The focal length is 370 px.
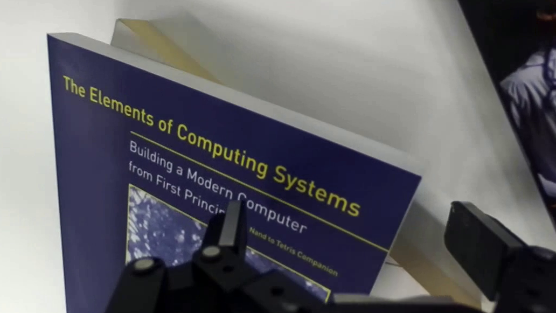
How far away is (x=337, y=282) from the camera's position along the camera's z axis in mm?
158

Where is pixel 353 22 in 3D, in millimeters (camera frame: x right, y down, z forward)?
(33, -58, 162)

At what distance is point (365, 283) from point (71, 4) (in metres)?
0.245

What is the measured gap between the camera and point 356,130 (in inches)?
6.88

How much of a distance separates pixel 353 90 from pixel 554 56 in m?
0.073

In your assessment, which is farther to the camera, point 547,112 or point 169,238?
point 169,238

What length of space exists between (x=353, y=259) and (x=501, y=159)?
0.072 metres

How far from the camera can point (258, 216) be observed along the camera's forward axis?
0.551ft

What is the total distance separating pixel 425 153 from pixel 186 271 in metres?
0.112

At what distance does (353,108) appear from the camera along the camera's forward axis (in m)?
0.172

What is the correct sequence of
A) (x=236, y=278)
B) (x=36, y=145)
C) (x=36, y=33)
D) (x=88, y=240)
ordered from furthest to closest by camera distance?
1. (x=36, y=145)
2. (x=36, y=33)
3. (x=88, y=240)
4. (x=236, y=278)

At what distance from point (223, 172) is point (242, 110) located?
3.2 cm

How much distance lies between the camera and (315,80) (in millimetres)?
177

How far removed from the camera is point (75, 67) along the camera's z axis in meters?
0.195

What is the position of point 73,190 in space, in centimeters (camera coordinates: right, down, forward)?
(-13.0, 2.2, 23.1)

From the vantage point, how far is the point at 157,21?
0.212 metres

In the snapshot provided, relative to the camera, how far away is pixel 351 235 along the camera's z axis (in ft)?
0.486

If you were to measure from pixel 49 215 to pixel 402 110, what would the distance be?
1.046 ft

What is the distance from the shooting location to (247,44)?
18.9 cm

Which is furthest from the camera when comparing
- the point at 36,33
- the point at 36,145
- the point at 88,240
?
the point at 36,145

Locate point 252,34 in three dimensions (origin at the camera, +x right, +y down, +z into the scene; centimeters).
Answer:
(-1.3, -6.1, 18.6)

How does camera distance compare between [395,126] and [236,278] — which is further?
[395,126]

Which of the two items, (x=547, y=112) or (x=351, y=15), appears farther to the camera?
(x=351, y=15)
